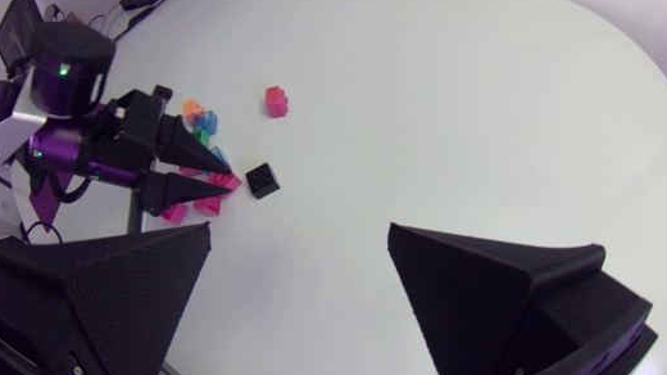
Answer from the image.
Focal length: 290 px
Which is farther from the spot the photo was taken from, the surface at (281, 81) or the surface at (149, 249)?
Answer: the surface at (281, 81)
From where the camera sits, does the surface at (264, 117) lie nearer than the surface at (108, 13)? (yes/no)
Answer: yes
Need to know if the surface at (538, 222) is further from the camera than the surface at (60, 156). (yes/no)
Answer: yes
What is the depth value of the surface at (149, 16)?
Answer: around 26.9 inches
